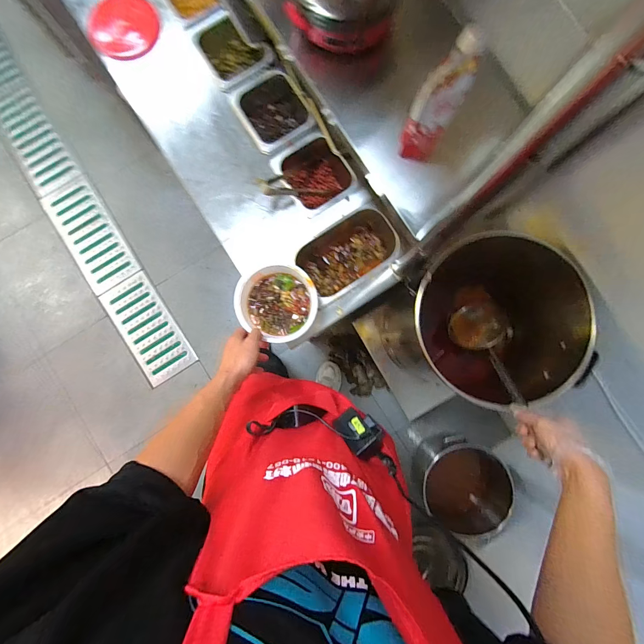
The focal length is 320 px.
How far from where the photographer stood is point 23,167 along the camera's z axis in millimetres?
1507

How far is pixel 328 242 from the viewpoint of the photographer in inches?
32.28

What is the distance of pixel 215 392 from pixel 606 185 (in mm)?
757

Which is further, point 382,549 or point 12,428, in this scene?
point 12,428

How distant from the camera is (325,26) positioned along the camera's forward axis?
0.534 m

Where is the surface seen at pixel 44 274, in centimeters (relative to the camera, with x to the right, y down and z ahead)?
(-129.9, -22.2, 149.4)

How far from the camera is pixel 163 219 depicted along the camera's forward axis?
4.880 ft

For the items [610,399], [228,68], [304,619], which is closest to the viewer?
[304,619]

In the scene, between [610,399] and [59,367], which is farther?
[59,367]

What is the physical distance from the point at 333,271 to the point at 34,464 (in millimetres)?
1667

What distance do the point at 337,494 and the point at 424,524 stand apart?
3.995 feet

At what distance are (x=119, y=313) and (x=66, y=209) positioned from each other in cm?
56.9

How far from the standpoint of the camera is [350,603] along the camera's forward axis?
0.244 meters

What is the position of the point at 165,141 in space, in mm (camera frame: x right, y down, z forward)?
(-365, -422, 748)

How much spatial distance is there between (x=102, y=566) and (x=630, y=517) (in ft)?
3.746

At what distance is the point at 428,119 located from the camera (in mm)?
459

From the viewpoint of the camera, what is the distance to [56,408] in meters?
1.464

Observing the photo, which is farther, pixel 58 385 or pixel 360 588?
pixel 58 385

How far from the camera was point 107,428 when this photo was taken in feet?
4.662

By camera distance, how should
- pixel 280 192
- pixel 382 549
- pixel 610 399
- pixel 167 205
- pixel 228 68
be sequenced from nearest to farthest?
pixel 382 549 < pixel 280 192 < pixel 610 399 < pixel 228 68 < pixel 167 205

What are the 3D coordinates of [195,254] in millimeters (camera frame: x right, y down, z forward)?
(-592, -316, 1489)

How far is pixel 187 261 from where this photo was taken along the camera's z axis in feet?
4.914

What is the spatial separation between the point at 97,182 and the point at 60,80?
46.5 centimetres
